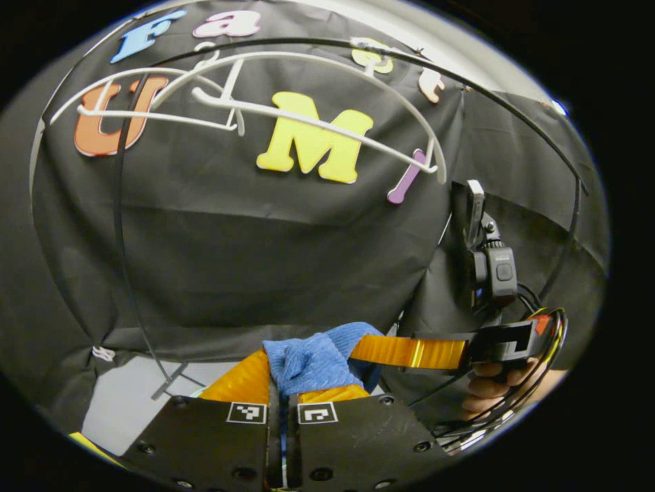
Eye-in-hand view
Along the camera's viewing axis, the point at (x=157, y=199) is 444 mm out.
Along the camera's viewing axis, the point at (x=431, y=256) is 994 mm out.
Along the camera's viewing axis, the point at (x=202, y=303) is 641 mm out.
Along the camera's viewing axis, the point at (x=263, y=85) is 434 mm out.
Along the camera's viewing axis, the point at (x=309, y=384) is 84 mm out.
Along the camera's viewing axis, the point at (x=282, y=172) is 587 mm out.
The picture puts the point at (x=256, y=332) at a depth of 807 mm.
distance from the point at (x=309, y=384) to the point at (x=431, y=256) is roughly 1049 mm
